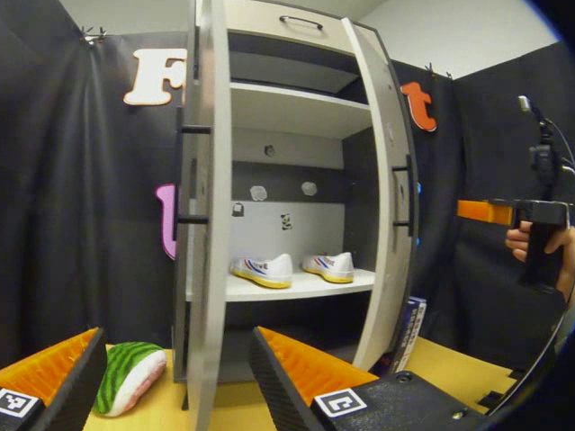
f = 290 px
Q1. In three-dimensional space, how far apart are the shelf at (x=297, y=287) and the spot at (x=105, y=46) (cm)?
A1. 124.8cm

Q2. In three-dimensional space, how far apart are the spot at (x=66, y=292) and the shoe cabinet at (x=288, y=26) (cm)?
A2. 113.4cm

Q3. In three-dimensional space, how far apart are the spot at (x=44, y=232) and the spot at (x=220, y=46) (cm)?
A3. 80.7cm

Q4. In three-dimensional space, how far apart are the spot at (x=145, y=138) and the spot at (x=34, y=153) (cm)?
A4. 40.8cm

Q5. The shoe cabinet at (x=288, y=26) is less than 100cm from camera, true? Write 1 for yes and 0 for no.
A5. 1

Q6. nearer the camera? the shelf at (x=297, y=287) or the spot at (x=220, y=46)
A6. the spot at (x=220, y=46)

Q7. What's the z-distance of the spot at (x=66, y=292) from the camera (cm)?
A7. 71.9cm

